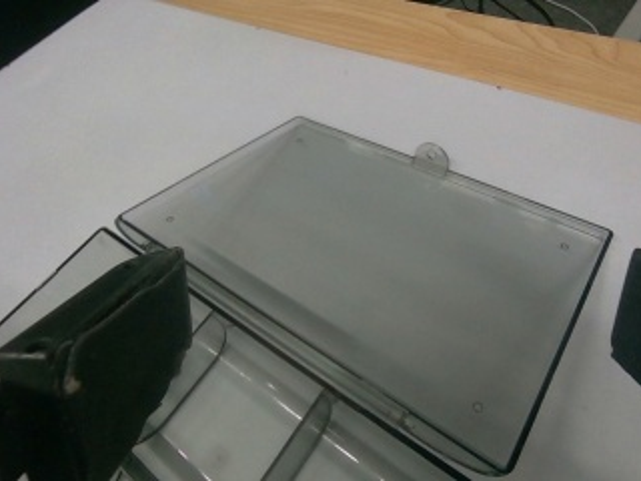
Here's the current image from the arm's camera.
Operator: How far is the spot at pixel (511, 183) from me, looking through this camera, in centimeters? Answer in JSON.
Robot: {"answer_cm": 21.0}
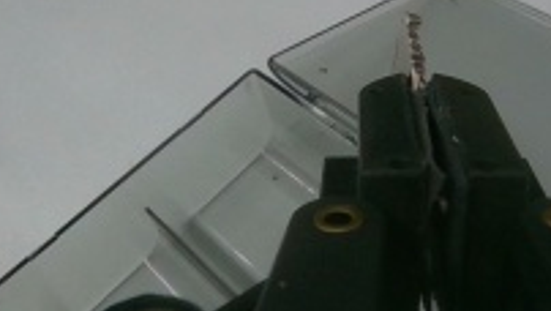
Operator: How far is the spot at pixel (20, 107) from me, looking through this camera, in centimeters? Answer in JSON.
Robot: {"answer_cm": 30.3}
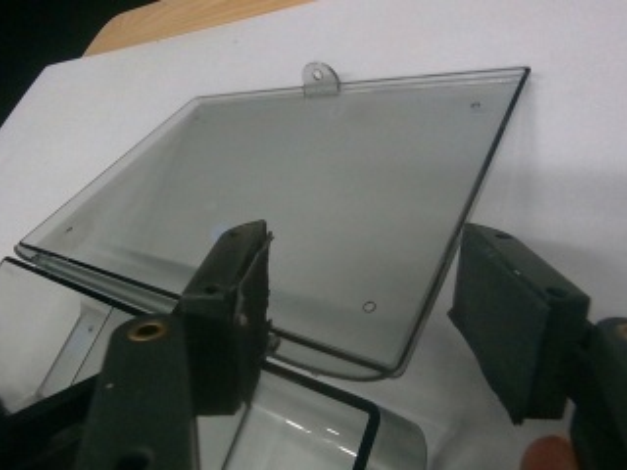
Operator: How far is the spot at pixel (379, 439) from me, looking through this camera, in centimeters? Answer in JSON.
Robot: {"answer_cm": 7.8}
